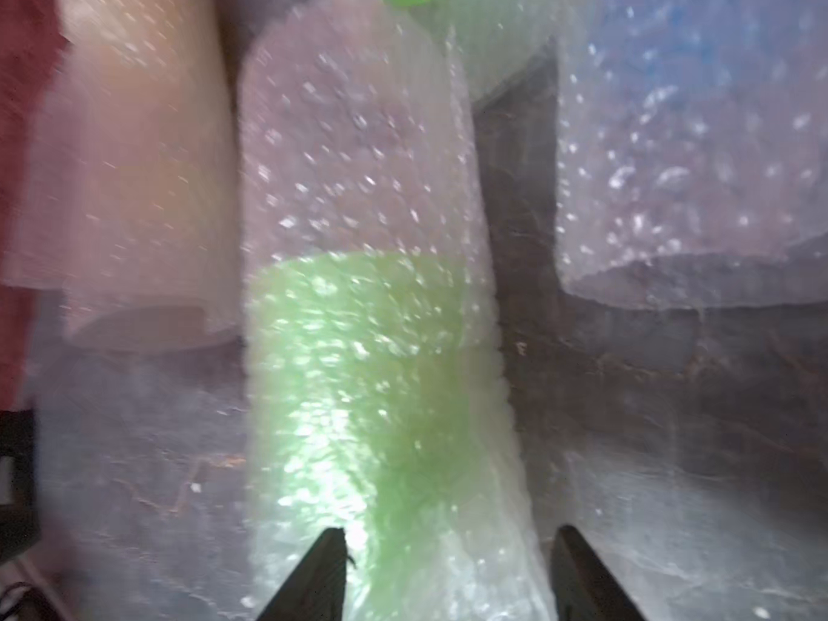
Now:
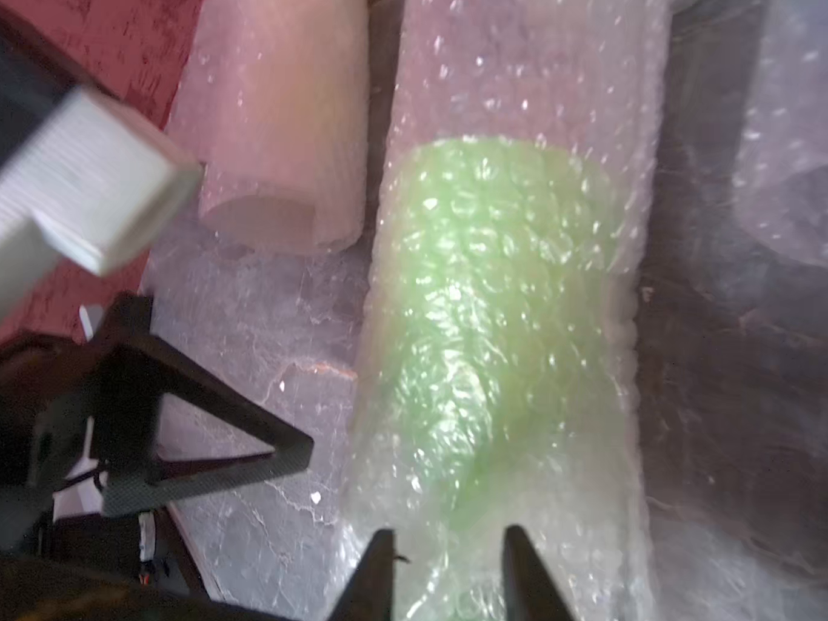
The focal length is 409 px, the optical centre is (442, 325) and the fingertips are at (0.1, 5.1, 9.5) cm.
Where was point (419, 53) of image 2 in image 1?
[254, 180]
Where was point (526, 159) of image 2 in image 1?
[359, 269]
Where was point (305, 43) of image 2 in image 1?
[160, 142]
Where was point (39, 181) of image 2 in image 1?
out of view
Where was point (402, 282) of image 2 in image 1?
[271, 402]
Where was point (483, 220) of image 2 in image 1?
[330, 333]
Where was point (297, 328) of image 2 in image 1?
[203, 423]
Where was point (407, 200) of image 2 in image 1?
[261, 320]
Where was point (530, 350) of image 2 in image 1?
[396, 443]
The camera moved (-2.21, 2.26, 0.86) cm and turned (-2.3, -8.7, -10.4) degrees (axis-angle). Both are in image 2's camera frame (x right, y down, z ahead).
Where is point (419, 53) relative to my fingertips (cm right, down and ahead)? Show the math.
In image 1: (254, 180)
Lens distortion: small, but non-square pixels can throw off triangulation
Estimated depth ≈ 13.9 cm
Right of the camera ≈ -0.8 cm
Down from the camera ≈ -8.6 cm
From the fingertips = (right, down, depth) - fingertips = (-0.8, -8.6, 13.9) - (0.1, 5.1, 9.5) = (-0.9, -13.7, 4.4) cm
Between the fingers? no
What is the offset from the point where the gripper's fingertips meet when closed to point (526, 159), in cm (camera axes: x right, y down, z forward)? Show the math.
In image 1: (359, 269)
Lens distortion: small, but non-square pixels can throw off triangulation
Estimated depth ≈ 12.4 cm
Right of the camera ≈ 2.6 cm
Down from the camera ≈ -4.7 cm
From the fingertips = (right, down, depth) - fingertips = (2.6, -4.7, 12.4) - (0.1, 5.1, 9.5) = (2.5, -9.8, 2.9) cm
Between the fingers? no
